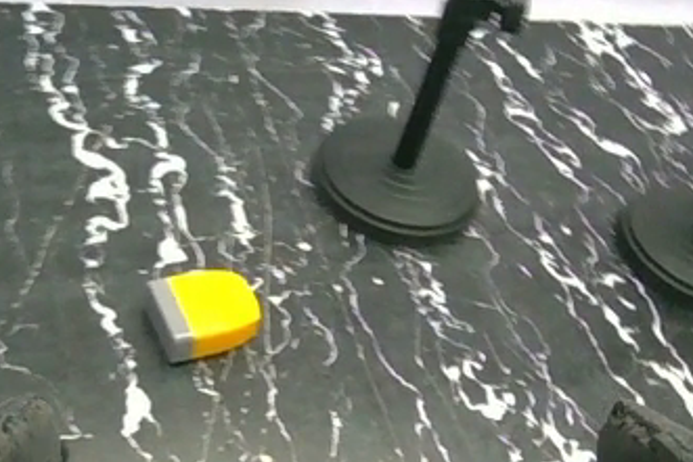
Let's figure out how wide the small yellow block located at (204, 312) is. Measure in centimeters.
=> 5.6 centimeters
